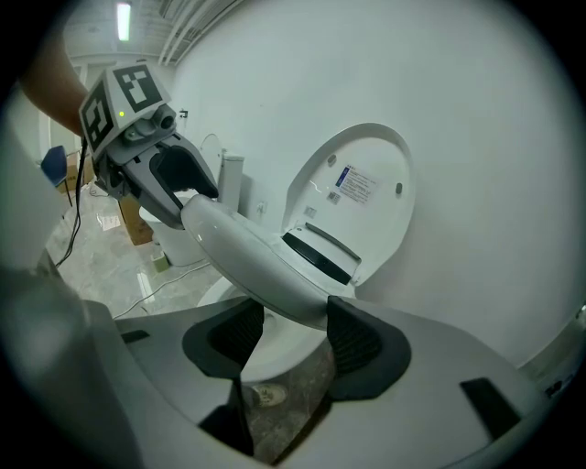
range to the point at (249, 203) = 94.8 centimetres
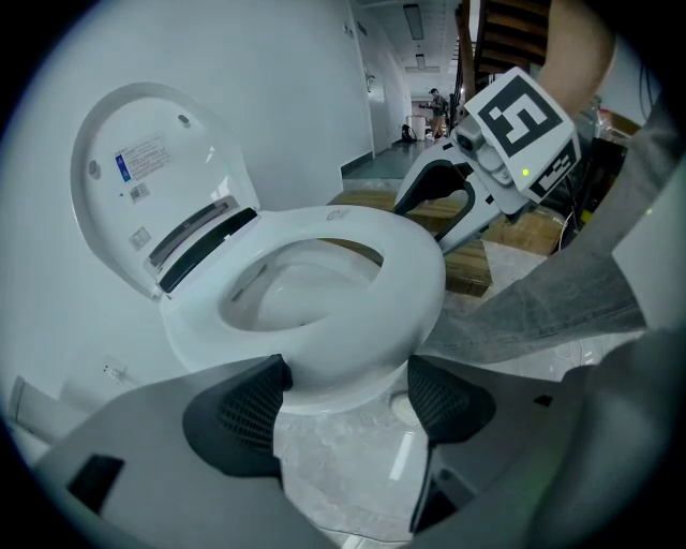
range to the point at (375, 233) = 14.7 centimetres
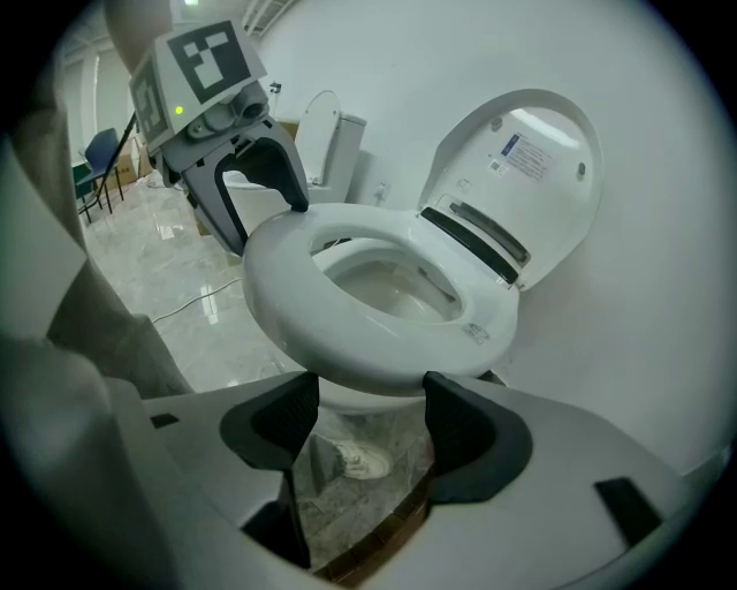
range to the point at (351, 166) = 70.9 centimetres
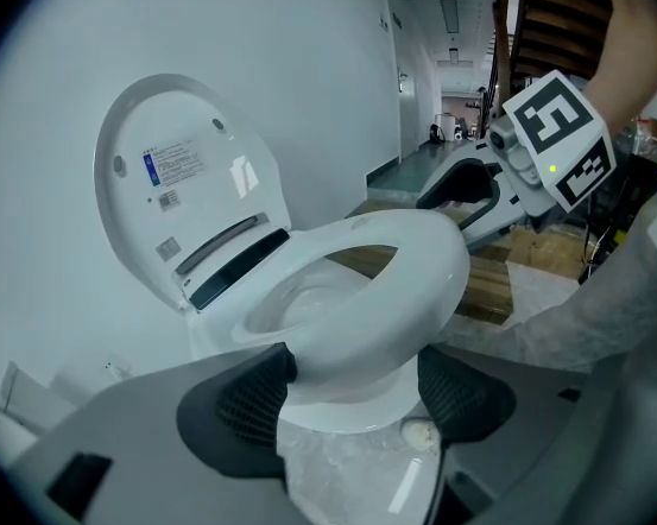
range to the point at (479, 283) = 66.2 centimetres
